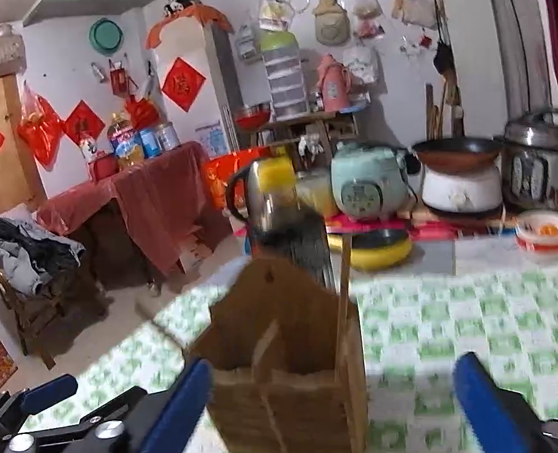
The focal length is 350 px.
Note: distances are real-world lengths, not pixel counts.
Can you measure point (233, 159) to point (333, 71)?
roughly 0.83 meters
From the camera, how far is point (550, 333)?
roughly 0.34 meters
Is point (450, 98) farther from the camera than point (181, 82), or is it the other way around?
point (181, 82)
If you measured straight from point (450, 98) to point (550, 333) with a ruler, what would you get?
roughly 2.06 meters
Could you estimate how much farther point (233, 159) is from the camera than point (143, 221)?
roughly 0.38 meters
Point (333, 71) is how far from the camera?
roughly 1.97 meters
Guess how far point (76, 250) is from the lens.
roughly 1.67 meters
